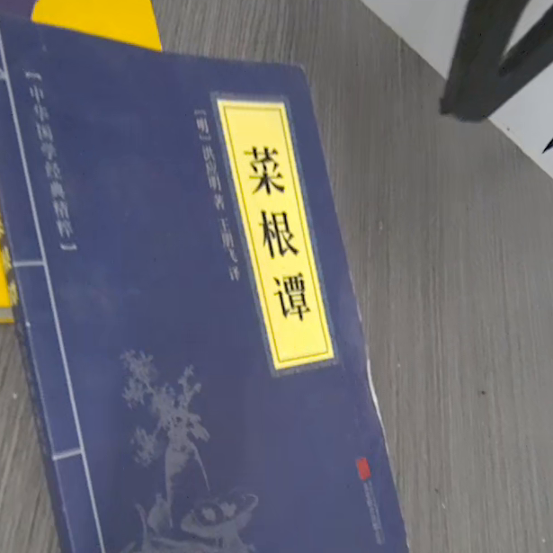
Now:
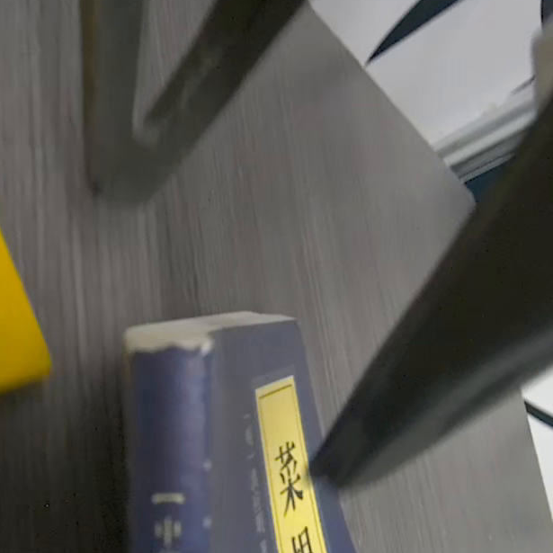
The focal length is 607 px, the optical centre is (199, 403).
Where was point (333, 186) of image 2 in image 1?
[468, 245]
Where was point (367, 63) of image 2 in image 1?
[538, 156]
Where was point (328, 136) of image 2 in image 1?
[472, 207]
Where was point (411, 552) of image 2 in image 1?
[498, 537]
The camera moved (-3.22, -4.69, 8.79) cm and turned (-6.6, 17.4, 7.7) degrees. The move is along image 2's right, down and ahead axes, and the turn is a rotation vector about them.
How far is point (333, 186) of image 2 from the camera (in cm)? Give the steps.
Match in image 1: (468, 245)
Lens distortion: small, but non-square pixels can throw off triangulation
Estimated depth ≈ 28.9 cm
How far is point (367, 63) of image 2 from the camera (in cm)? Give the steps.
Match in image 1: (538, 156)
Lens distortion: small, but non-square pixels can throw off triangulation
Estimated depth ≈ 47.0 cm
